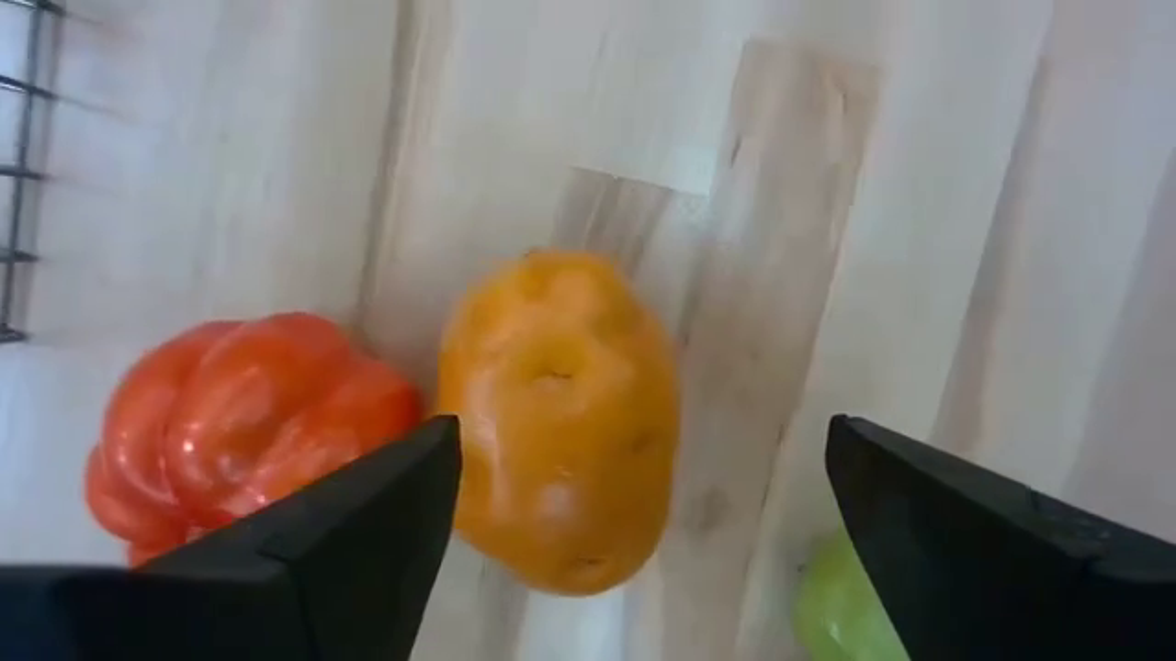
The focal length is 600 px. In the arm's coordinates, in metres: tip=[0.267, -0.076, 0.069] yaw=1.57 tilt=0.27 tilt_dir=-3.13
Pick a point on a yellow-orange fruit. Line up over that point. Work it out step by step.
Yellow-orange fruit: pixel (561, 423)
Where the gripper would land: (637, 406)
Error right in the image ≈ -0.018 m
Error up in the image ≈ -0.003 m
Image right, in the arm's axes = (cos(yaw), sin(yaw)) = (cos(1.57), sin(1.57)) = (0.001, 1.000)
Image up, in the arm's axes = (-sin(yaw), cos(yaw)) = (-1.000, 0.001)
Move = error right × image right + error up × image up = -0.018 × (0.001, 1.000) + (-0.003) × (-1.000, 0.001) = (0.003, -0.018) m
New position = tip + move = (0.267, -0.076) + (0.003, -0.018) = (0.270, -0.094) m
Distance to move = √(0.003² + (-0.018)²) = 0.018 m
Lined up already (within 0.02 m)? 0.018 < 0.02, so yes
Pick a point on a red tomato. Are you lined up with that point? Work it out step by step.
Red tomato: pixel (239, 432)
Where the gripper would land: (637, 406)
Error right in the image ≈ -0.089 m
Error up in the image ≈ -0.003 m
Image right, in the arm's axes = (cos(yaw), sin(yaw)) = (cos(1.57), sin(1.57)) = (0.001, 1.000)
Image up, in the arm's axes = (-sin(yaw), cos(yaw)) = (-1.000, 0.001)
Move = error right × image right + error up × image up = -0.089 × (0.001, 1.000) + (-0.003) × (-1.000, 0.001) = (0.003, -0.089) m
New position = tip + move = (0.267, -0.076) + (0.003, -0.089) = (0.270, -0.165) m
Distance to move = √(0.003² + (-0.089)²) = 0.089 m
Lined up (within 0.02 m)? 0.089 ≥ 0.02, so no
